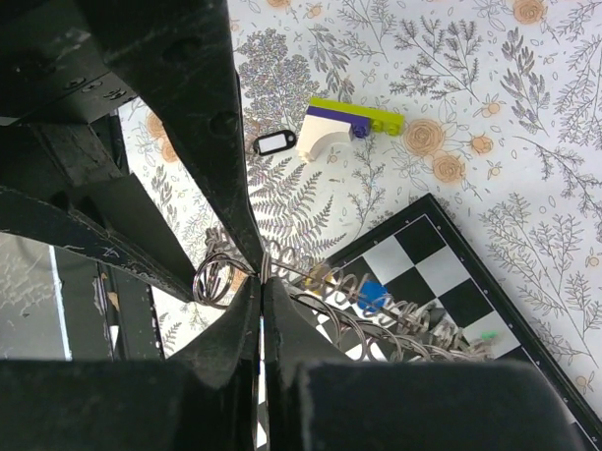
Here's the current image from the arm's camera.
[request] How far away does the spot at (397, 230) sit from the point where this was shot?
[reply] 42.2 centimetres.
[request] For the log: distance between the spot at (465, 368) and the spot at (397, 230)?
[reply] 39.6 centimetres.
[request] depth check: the spot at (363, 18) vs the spot at (465, 368), which is farther
[reply] The spot at (363, 18).
[request] Let me know the depth of the spot at (258, 343).
[reply] 9.2 centimetres.
[request] Taking depth into account, what's the distance between the spot at (315, 377) and the spot at (191, 220)?
[reply] 47.0 centimetres.
[request] Does the camera see the spot at (191, 220) from a shorter distance than the spot at (315, 377)? Yes or no?
[reply] No.
[request] Give the depth of the spot at (279, 141) relative to the camera.
[reply] 47.3 centimetres.
[request] The spot at (363, 18) from the spot at (258, 343), distance?
[reply] 46.7 centimetres.
